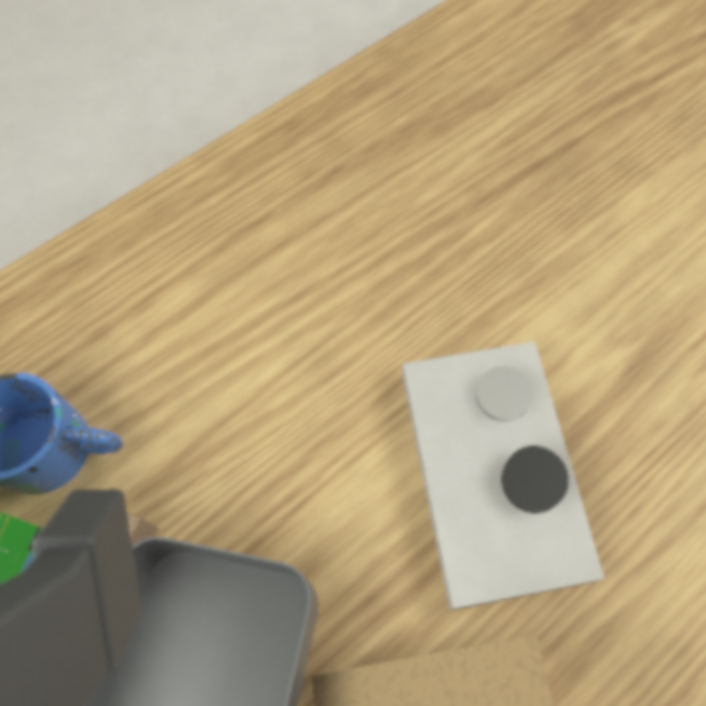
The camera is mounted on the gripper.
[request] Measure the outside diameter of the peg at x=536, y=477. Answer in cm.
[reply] 5
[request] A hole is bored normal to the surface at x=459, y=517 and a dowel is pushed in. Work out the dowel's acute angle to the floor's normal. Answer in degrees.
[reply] 0
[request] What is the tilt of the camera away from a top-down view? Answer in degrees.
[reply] 23
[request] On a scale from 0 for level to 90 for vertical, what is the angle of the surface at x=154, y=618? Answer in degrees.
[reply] 0
